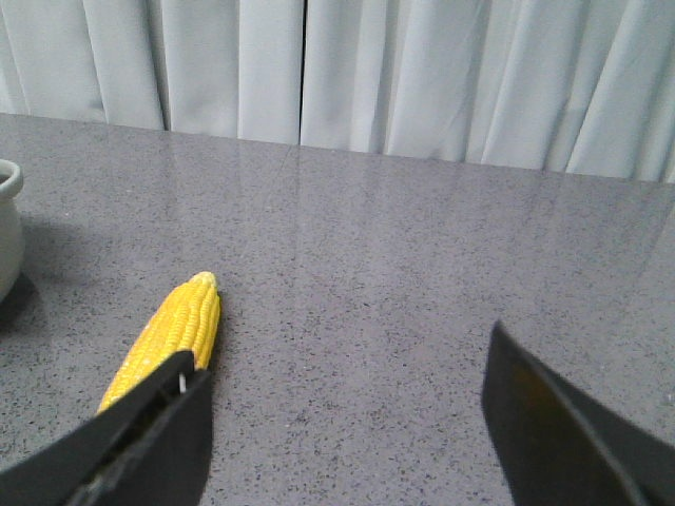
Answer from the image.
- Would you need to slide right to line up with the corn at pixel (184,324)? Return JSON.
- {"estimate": false}
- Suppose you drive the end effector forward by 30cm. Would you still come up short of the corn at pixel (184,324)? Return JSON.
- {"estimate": false}
